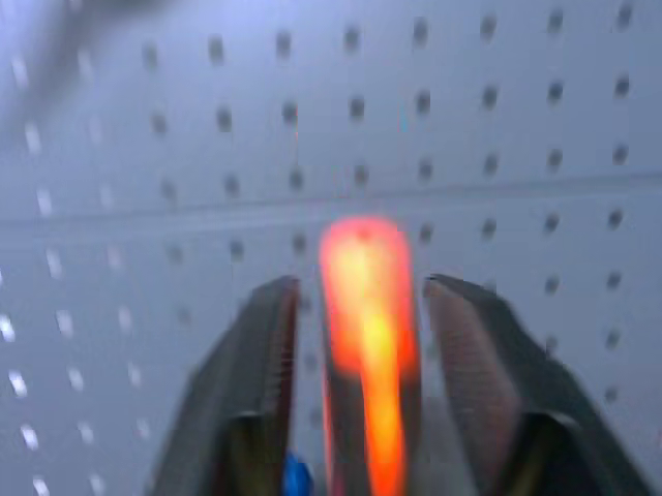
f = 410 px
depth to the point at [237, 128]	16 cm
the point at [160, 195] distance from lens	16 cm
range to the point at [189, 306]	17 cm
the point at [565, 372] distance from lens	7 cm
the point at [344, 39] depth	15 cm
distance camera to the point at [388, 115]	16 cm
the point at [383, 14] depth from viewpoint	15 cm
